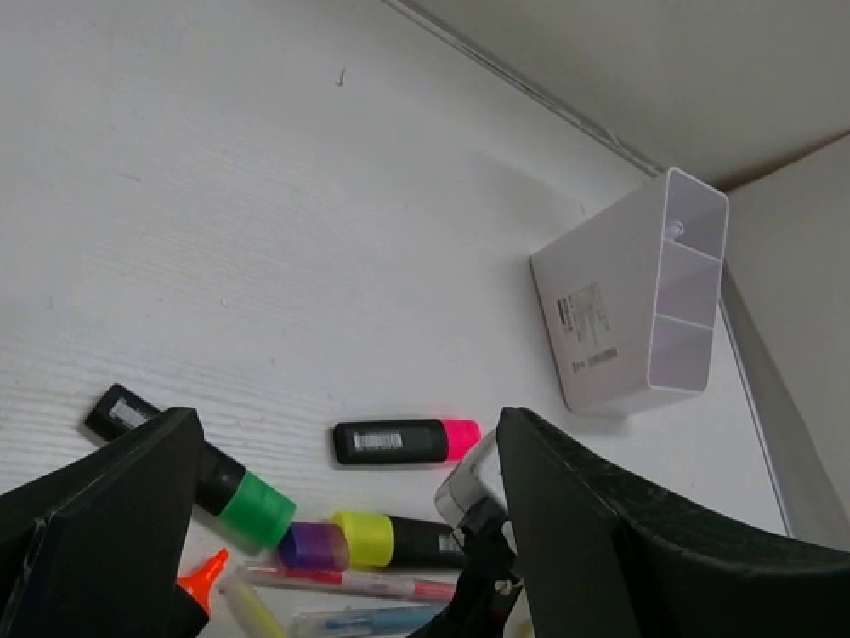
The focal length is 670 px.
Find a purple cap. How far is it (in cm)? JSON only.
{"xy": [313, 546], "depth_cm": 32.0}
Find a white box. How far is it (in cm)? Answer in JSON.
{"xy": [628, 283], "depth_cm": 48.3}
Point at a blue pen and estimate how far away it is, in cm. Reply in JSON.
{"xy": [325, 626], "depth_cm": 32.4}
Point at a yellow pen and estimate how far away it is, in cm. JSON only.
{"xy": [250, 609], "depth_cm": 30.6}
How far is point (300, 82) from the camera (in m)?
0.463
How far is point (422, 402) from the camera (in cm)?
42.5
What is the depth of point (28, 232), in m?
0.305
